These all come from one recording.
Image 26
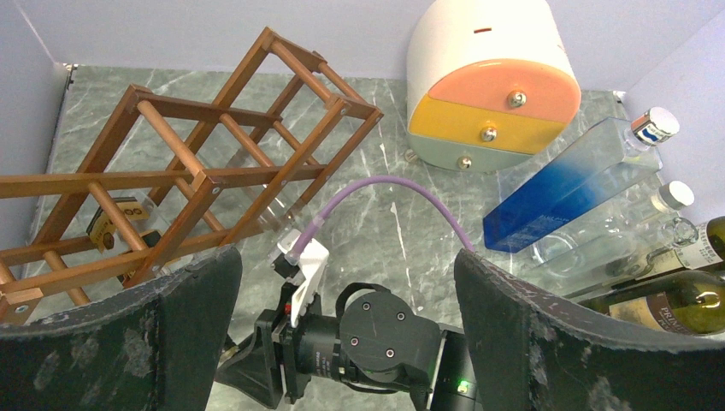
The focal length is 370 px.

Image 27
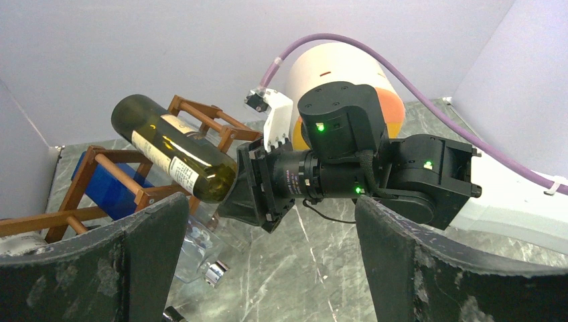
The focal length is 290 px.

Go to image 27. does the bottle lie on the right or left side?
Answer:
Left.
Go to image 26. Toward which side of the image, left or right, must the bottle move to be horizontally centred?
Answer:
Left.
